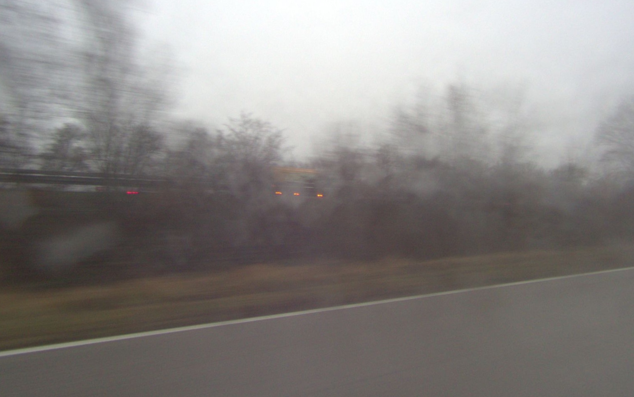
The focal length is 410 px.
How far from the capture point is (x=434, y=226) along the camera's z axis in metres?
14.9

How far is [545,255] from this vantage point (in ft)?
39.5

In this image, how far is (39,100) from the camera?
353 inches

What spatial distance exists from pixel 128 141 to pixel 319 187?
647 centimetres

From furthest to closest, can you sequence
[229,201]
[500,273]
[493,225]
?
[493,225], [229,201], [500,273]

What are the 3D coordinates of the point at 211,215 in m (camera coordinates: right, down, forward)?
(-2.80, 0.45, 10.80)

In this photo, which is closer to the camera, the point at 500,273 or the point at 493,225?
the point at 500,273

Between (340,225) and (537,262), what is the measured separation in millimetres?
5514

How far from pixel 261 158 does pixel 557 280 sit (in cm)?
771

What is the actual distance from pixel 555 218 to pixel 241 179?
1518 cm

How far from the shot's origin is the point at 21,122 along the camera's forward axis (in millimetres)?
9113

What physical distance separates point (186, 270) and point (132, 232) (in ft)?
6.74

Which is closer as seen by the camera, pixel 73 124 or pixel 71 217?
pixel 71 217

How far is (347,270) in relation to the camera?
9.04 m

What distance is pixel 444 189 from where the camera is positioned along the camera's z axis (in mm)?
15717

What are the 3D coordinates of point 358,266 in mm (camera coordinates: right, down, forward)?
(932, 1473, 9236)

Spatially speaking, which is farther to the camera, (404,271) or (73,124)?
(73,124)

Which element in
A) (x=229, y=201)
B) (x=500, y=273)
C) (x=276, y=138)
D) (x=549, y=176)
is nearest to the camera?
(x=500, y=273)

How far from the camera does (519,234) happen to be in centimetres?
1736

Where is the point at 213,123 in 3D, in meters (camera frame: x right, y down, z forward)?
(-4.03, -2.81, 15.81)

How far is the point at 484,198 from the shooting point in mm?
17603

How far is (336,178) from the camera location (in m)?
15.7

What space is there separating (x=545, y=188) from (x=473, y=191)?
4.02 m
